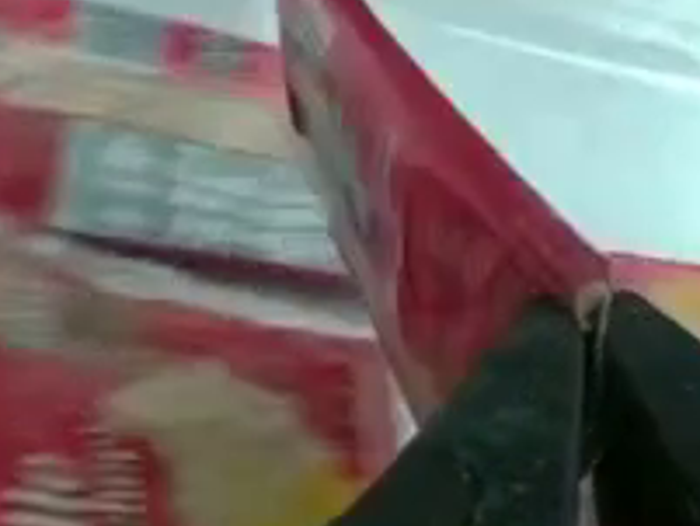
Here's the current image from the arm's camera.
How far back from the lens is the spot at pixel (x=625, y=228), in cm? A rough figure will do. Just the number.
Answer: 37
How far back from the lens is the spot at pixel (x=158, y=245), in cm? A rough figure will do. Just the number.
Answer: 28
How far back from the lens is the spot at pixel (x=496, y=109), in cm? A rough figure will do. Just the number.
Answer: 40
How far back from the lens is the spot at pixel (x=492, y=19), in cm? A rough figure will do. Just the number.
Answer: 45
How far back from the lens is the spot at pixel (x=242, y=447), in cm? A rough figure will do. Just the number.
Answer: 24
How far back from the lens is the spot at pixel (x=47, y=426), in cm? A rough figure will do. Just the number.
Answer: 23
